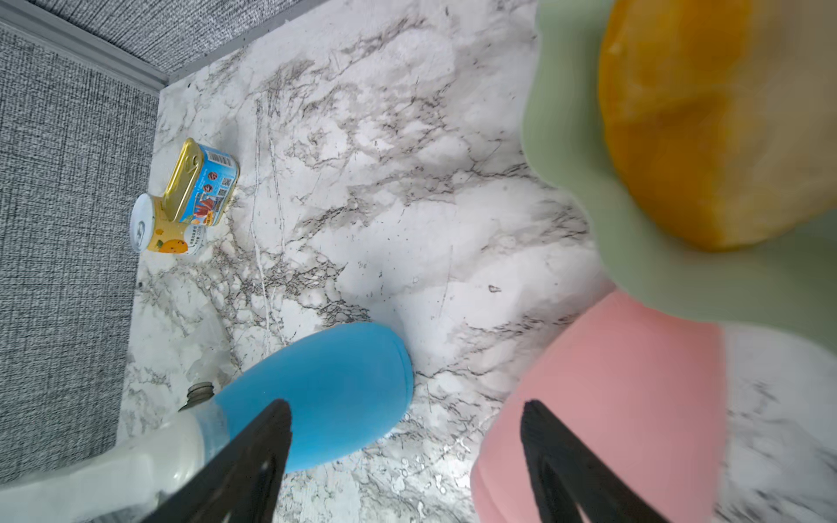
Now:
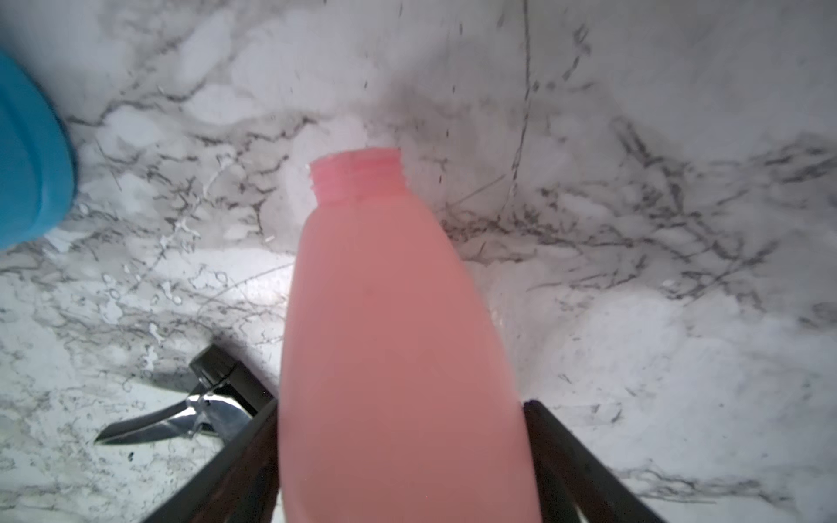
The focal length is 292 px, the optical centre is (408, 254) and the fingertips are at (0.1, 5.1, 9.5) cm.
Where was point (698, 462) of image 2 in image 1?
out of view
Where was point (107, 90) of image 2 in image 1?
[440, 363]
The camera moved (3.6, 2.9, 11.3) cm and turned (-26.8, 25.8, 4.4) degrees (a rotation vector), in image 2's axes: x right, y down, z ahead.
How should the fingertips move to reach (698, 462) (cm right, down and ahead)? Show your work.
In image 1: out of view, so can't triangulate
Depth by eye ≈ 14.7 cm
Right of the camera ≈ 14.6 cm
Down from the camera ≈ 9.8 cm
From the fingertips = (right, down, depth) - fingertips = (14.6, 9.8, 14.7) - (0.1, 5.1, 9.5) = (14.5, 4.7, 5.2) cm
If I closed now, would that point be between the fingertips? no
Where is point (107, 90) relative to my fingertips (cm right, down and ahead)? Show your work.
In image 1: (440, 363)
Lens distortion: small
Without the rotation = (440, 363) rotated by (26.8, -25.8, -4.4) degrees = (307, 224)
Disparity in x = 307 - 107 = 200 px
Pixels from centre = 307 - 408 = -101 px
Depth = (focal length × move right - pixels from centre × move ahead) / disparity = (292 × 3.6 - (-101) × 11.3) / 200 = (1051.2 - (-1141.3)) / 200 = 2192.5 / 200 = 11.0 cm
Right of the camera ≈ -11.3 cm
Down from the camera ≈ -5.8 cm
From the fingertips = (right, down, depth) - fingertips = (-11.3, -5.8, 11.0) - (0.1, 5.1, 9.5) = (-11.4, -10.9, 1.5) cm
If I closed now, would that point be between the fingertips? no
